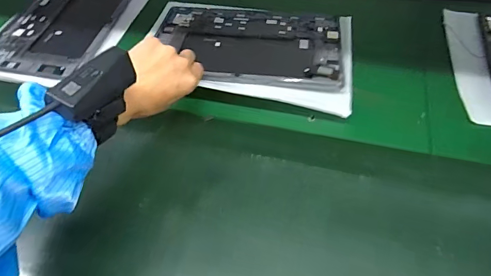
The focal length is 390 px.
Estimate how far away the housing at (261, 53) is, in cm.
53.9
